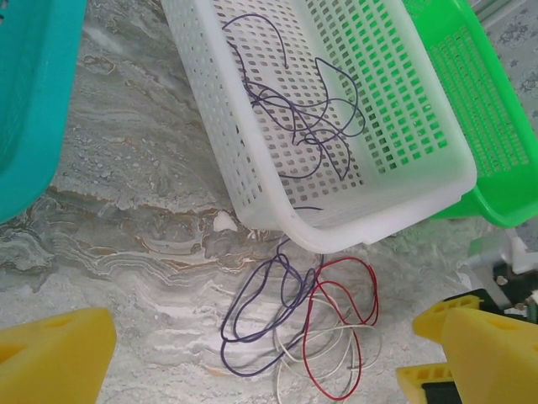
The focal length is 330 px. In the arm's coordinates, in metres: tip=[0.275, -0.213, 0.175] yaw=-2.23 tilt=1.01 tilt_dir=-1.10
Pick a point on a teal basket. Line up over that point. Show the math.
Teal basket: at (39, 29)
Going straight down, the gripper lands at: (142, 340)
Error right in the image ~ -0.087 m
Error up in the image ~ 0.122 m
Image right, in the arm's axes = (cos(yaw), sin(yaw)) = (cos(-2.23), sin(-2.23)) = (-0.612, -0.790)
Image up, in the arm's axes = (-sin(yaw), cos(yaw)) = (0.790, -0.612)
Move = error right * image right + error up * image up = -0.087 * (-0.612, -0.790) + 0.122 * (0.790, -0.612) = (0.150, -0.006) m
Goal = tip + move = (0.275, -0.213) + (0.150, -0.006) = (0.425, -0.219) m
Distance to move = sqrt(0.150**2 + (-0.006)**2) = 0.150 m
Lined up before the move (within 0.02 m)? 0.150 >= 0.02, so no
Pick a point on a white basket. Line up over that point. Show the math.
White basket: at (414, 168)
Going straight down, the gripper lands at: (142, 340)
Error right in the image ~ 0.245 m
Error up in the image ~ 0.176 m
Image right, in the arm's axes = (cos(yaw), sin(yaw)) = (cos(-2.23), sin(-2.23)) = (-0.612, -0.790)
Image up, in the arm's axes = (-sin(yaw), cos(yaw)) = (0.790, -0.612)
Move = error right * image right + error up * image up = 0.245 * (-0.612, -0.790) + 0.176 * (0.790, -0.612) = (-0.011, -0.301) m
Goal = tip + move = (0.275, -0.213) + (-0.011, -0.301) = (0.264, -0.514) m
Distance to move = sqrt((-0.011)**2 + (-0.301)**2) = 0.301 m
Lined up before the move (within 0.02 m)? 0.301 >= 0.02, so no
